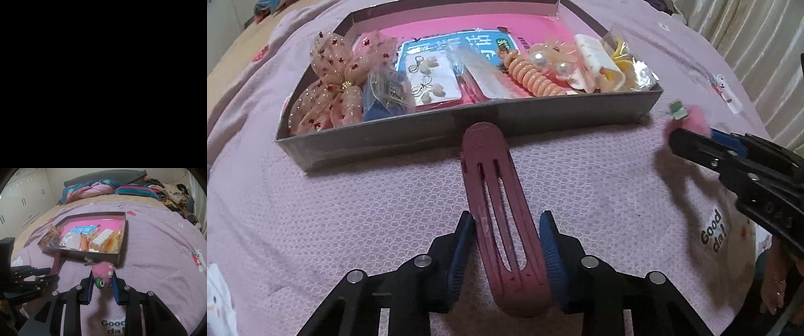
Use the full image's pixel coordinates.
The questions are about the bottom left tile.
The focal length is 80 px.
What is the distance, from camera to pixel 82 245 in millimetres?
208

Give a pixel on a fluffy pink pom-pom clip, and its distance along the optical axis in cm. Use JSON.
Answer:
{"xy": [103, 270], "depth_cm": 10.4}

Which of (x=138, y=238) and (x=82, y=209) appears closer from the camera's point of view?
(x=138, y=238)

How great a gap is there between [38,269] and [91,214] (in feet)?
0.99

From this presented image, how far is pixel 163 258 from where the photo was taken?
0.15m

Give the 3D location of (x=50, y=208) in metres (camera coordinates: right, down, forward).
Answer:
(-1.777, -1.498, 1.922)

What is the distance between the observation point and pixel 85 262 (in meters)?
0.18

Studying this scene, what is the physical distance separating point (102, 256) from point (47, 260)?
185 millimetres

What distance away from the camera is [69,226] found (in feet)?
1.13

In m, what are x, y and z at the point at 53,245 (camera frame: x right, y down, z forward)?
(-0.160, -0.023, 0.226)

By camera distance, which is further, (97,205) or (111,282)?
(97,205)

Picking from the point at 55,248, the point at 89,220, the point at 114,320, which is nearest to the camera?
the point at 114,320

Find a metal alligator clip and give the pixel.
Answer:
(88, 261)

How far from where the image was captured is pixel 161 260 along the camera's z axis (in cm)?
14.7

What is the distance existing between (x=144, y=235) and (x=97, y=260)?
0.530ft

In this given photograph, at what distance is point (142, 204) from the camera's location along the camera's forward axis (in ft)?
1.49

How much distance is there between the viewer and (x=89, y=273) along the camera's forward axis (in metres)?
0.16

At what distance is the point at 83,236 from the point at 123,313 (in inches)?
8.38

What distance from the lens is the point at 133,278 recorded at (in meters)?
0.14
